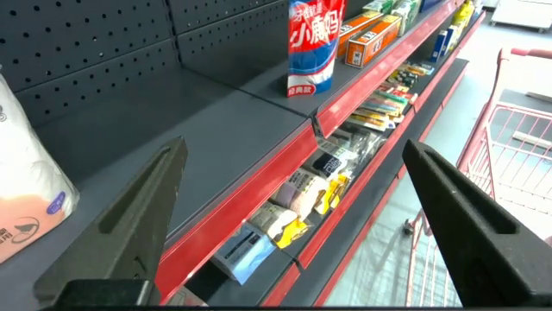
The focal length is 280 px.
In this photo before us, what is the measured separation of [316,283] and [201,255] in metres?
0.86

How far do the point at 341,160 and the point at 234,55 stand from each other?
42.0 cm

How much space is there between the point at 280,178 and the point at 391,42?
448mm

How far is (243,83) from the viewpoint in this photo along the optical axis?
50.2cm

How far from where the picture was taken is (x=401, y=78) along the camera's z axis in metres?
1.36

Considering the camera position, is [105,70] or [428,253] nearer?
[105,70]

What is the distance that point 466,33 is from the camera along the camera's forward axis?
172.7cm

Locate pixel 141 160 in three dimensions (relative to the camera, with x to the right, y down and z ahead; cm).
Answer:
(-17.0, 0.1, 35.8)

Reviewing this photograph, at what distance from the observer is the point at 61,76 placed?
437 mm

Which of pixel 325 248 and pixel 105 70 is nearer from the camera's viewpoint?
pixel 105 70

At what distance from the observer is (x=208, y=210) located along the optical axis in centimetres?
30.0

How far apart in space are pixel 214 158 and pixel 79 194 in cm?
15.7

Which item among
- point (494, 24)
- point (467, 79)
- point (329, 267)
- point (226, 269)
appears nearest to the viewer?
point (226, 269)

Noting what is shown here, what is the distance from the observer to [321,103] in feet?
1.46

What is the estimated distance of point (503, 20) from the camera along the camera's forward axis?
127.16 inches

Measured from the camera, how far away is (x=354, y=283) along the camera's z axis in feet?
3.88

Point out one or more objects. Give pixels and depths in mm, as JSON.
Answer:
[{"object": "bare grey shelf board", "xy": [198, 112], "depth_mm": 434}, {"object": "orange panel", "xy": [22, 216], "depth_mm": 266}]

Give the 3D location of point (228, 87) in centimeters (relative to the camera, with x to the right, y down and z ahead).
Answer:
(-8.1, -12.5, 49.1)
